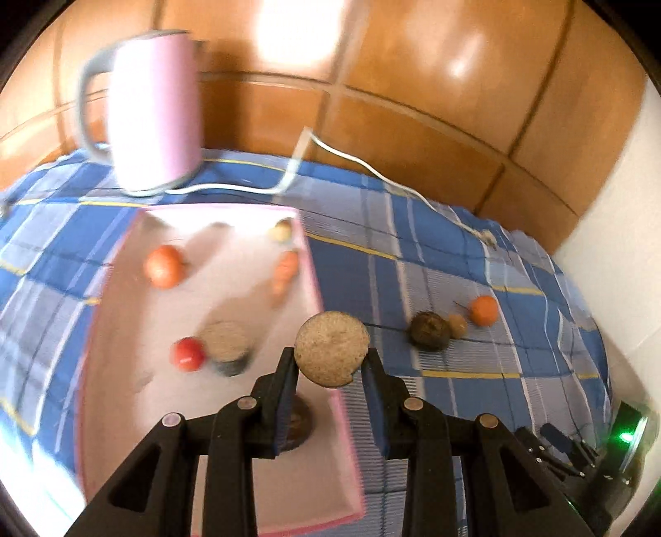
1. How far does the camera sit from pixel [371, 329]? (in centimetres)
24.0 cm, roughly.
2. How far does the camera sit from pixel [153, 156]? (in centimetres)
24.5 cm, roughly.
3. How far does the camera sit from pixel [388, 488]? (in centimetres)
14.1 cm, roughly.
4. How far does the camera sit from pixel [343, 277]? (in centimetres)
27.4 cm, roughly.
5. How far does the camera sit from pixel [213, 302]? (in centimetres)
20.8 cm, roughly.
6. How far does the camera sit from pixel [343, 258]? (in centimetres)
29.3 cm, roughly.
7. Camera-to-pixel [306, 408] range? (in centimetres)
Estimated at 15.1 cm.
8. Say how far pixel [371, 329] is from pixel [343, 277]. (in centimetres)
6.6 cm or so.
